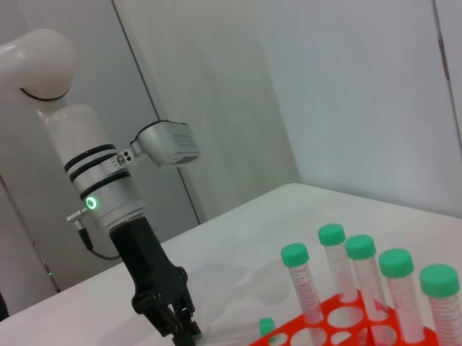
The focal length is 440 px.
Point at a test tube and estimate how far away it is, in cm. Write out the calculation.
Position in the image: (330, 234)
Opposite edges: (328, 224), (348, 302)
Apparent span = sqrt((348 - 328)**2 + (302 - 224)**2) = 81 px
True span ~ 6.7 cm
Distance = focal length * true span / apparent span = 440 * 6.7 / 81 = 36.4 cm
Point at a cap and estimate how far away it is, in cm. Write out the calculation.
Position in the image: (438, 277)
Opposite edges: (436, 264), (442, 297)
Apparent span = sqrt((442 - 436)**2 + (297 - 264)**2) = 34 px
True span ~ 2.0 cm
Distance = focal length * true span / apparent span = 440 * 2.0 / 34 = 25.9 cm
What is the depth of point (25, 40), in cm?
41.1
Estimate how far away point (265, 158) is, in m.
1.094
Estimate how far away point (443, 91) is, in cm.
50.5
